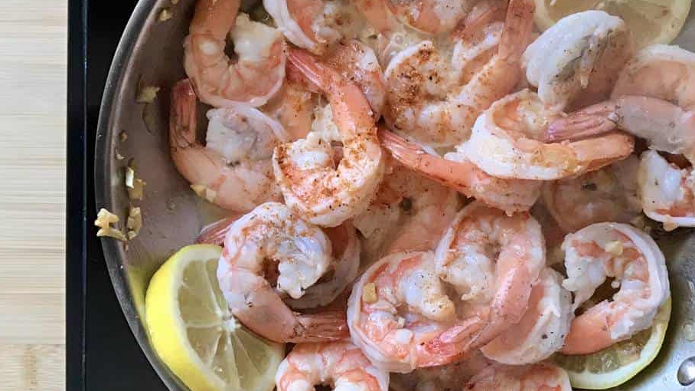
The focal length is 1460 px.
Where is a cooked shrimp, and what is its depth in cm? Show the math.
Position in the image: (526, 142)
Endpoints: (471, 133), (630, 153)
Apparent size = sqrt((630 - 471)**2 + (153 - 133)**2) = 160 px
True size ~ 6.3 cm
Depth = focal length * true size / apparent size = 1460 * 6.3 / 160 = 57.5 cm
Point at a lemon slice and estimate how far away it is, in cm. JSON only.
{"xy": [206, 333], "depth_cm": 56.5}
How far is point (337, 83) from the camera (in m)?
0.60
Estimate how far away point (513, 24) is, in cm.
58.9
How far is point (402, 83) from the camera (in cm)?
60.5
